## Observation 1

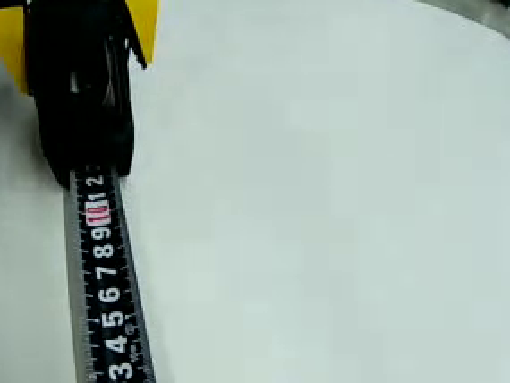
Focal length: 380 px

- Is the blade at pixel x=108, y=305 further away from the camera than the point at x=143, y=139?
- no
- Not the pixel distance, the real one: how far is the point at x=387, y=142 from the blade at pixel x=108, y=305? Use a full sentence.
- A string stretched from the point at x=387, y=142 to the blade at pixel x=108, y=305 would measure 0.214m.
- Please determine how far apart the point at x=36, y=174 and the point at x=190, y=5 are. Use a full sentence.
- A straight line from the point at x=36, y=174 to the point at x=190, y=5 would be 0.270m long.
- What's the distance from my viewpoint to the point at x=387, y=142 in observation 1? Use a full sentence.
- Seen from the camera, the point at x=387, y=142 in observation 1 lies at a depth of 0.258m.
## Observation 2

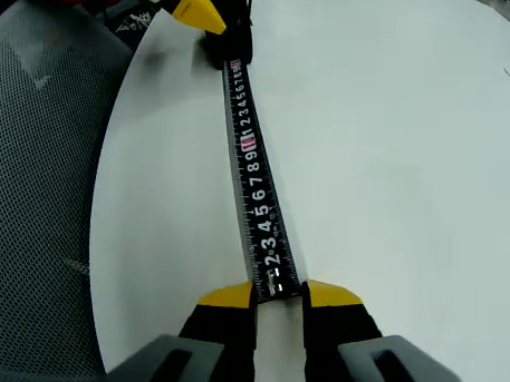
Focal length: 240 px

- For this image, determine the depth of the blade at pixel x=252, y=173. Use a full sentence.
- The camera is separated from the blade at pixel x=252, y=173 by 0.147m.
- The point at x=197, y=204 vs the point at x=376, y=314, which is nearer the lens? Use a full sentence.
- For the point at x=197, y=204 versus the point at x=376, y=314, closer to the camera is the point at x=376, y=314.
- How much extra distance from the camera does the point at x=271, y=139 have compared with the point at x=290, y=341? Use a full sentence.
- The point at x=271, y=139 is farther from the camera than the point at x=290, y=341 by 0.057m.
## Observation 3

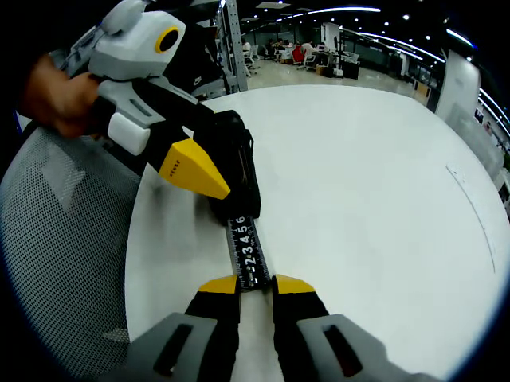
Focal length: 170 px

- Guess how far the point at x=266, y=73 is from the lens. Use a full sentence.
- In this image, the depth of the point at x=266, y=73 is roughly 3.268m.
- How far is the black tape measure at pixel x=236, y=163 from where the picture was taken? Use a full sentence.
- As far as I can tell, the black tape measure at pixel x=236, y=163 is 0.123m from the camera.
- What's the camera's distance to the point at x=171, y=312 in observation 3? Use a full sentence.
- The picture puts the point at x=171, y=312 in observation 3 at a depth of 0.109m.
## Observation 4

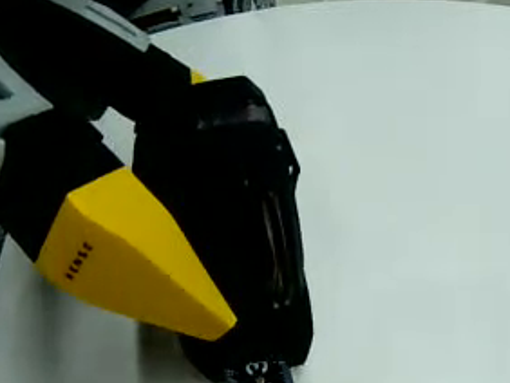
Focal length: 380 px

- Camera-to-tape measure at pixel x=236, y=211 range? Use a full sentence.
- Seen from the camera, the tape measure at pixel x=236, y=211 lies at a depth of 0.100m.
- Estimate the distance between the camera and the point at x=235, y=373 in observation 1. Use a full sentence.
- The depth of the point at x=235, y=373 in observation 1 is 0.131m.
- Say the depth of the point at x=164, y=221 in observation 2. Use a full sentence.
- The range from the camera to the point at x=164, y=221 in observation 2 is 0.159m.
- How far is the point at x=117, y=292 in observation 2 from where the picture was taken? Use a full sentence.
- The estimated depth of the point at x=117, y=292 in observation 2 from the camera is 0.142m.
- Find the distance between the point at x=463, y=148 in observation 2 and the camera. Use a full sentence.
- The point at x=463, y=148 in observation 2 is at a depth of 0.145m.
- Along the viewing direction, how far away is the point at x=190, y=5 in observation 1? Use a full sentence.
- In camera coordinates, the point at x=190, y=5 in observation 1 has a depth of 0.362m.
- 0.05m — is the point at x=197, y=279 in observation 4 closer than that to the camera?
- no
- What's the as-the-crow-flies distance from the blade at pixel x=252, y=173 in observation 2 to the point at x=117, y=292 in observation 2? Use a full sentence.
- The segment joining the blade at pixel x=252, y=173 in observation 2 and the point at x=117, y=292 in observation 2 has a length of 0.133m.
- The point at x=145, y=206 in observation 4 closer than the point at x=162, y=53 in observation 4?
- yes
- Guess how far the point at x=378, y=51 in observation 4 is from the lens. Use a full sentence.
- The camera sees the point at x=378, y=51 in observation 4 at a depth of 0.315m.
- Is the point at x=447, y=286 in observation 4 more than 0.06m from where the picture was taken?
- yes
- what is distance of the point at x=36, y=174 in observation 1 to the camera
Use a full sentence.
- The z-distance from the camera to the point at x=36, y=174 in observation 1 is 0.173m.
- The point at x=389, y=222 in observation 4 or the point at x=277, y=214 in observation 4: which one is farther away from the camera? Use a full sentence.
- Ranking the point at x=389, y=222 in observation 4 and the point at x=277, y=214 in observation 4 by depth, the farther comes out as the point at x=389, y=222 in observation 4.
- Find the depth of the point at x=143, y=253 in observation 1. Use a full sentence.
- Relative to the camera, the point at x=143, y=253 in observation 1 sits at a depth of 0.157m.
